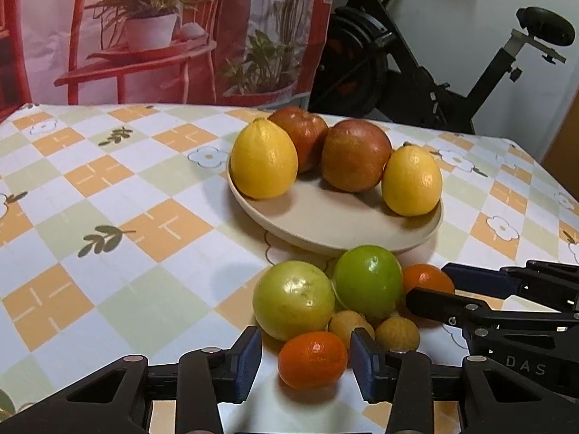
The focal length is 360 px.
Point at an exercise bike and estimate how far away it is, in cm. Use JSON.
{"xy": [354, 81], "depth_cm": 129.4}
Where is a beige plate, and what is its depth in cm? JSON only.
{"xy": [317, 218], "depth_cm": 30.0}
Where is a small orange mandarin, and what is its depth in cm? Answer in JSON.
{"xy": [312, 360], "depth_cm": 16.7}
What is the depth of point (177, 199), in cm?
29.3
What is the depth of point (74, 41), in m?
0.534
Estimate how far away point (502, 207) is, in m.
0.388
